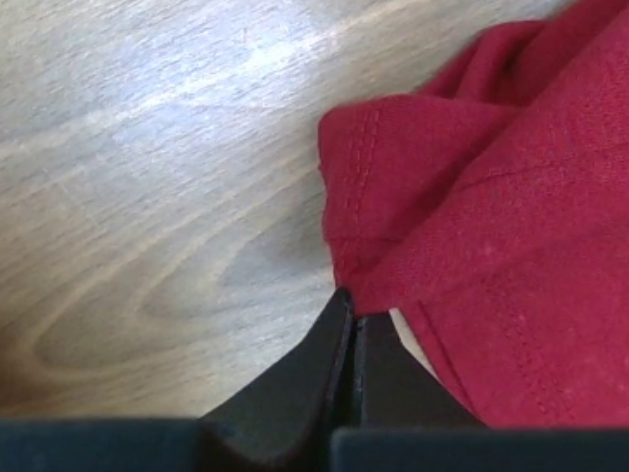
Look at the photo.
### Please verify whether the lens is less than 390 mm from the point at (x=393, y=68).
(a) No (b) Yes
b

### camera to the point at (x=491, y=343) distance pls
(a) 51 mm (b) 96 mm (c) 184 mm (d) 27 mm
c

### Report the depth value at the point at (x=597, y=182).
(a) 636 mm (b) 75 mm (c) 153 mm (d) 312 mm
c

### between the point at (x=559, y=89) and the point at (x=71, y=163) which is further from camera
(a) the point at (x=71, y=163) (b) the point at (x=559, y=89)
a

